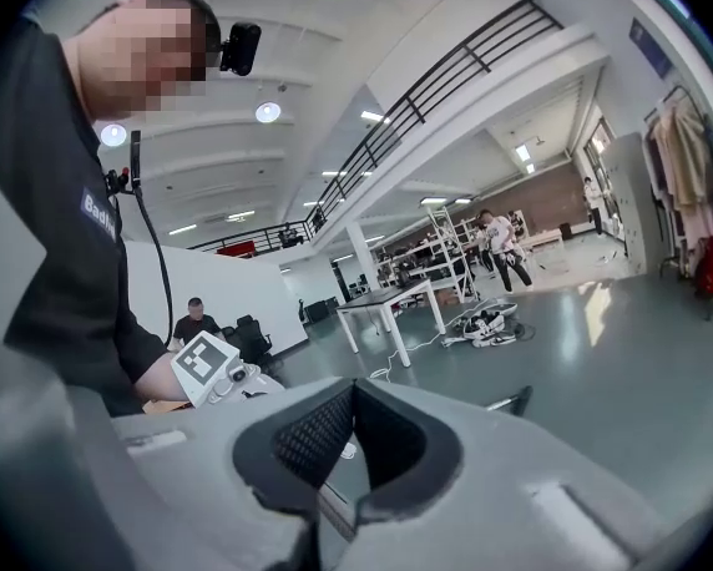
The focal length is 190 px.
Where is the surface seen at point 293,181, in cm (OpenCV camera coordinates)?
(-212.1, -351.0, 569.6)

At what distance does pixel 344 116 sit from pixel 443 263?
472.9cm

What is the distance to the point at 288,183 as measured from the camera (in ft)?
19.56

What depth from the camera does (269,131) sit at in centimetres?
425.7

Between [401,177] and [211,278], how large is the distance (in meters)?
4.12

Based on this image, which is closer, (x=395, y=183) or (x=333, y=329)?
(x=395, y=183)

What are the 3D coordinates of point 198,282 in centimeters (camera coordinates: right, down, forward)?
(-317.0, -5.5, 314.1)

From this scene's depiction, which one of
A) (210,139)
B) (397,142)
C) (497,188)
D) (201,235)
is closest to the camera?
(397,142)

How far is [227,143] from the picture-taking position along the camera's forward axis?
3.96 m

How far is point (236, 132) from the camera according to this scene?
3.76 metres

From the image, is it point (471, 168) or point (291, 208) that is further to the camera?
point (291, 208)

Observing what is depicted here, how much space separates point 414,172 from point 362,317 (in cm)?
350.8

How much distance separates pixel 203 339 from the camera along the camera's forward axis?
23.0cm

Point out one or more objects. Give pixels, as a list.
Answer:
- seated person (192,324)

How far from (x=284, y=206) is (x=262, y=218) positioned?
4.994 ft

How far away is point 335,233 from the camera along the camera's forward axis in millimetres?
4865

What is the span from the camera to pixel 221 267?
3.49 meters

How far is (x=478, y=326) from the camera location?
5.484ft
